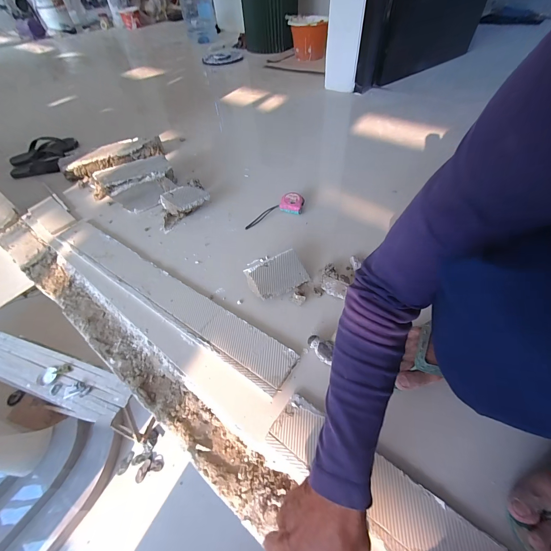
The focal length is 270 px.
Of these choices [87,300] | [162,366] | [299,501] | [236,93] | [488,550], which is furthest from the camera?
[236,93]

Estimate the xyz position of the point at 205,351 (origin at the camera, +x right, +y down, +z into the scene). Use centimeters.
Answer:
(-14.4, 15.5, 54.6)

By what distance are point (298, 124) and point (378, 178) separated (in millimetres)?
499

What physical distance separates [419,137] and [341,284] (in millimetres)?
842

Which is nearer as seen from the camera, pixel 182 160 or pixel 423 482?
pixel 423 482

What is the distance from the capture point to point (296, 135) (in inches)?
50.57

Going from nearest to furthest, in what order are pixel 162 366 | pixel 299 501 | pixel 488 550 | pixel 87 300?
1. pixel 299 501
2. pixel 488 550
3. pixel 162 366
4. pixel 87 300

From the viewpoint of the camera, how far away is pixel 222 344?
1.798 feet

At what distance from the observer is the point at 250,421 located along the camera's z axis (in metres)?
0.465

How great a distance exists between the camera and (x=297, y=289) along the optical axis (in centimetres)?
61.8

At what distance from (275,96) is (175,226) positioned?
984mm

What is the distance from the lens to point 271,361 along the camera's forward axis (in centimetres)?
52.1

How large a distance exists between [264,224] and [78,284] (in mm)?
556

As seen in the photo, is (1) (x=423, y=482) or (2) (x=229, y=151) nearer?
(1) (x=423, y=482)

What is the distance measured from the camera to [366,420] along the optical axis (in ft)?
0.926

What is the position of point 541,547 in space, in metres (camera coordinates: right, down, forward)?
(0.339, 0.347, 0.341)

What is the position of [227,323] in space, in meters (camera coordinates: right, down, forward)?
(-0.104, 0.103, 0.575)

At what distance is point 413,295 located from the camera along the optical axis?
28.3 cm

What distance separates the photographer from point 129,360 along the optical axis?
2.040 feet

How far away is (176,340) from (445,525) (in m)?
0.525

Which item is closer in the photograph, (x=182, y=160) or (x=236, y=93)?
(x=182, y=160)

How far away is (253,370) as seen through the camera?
511 mm

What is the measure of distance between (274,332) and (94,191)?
0.828m
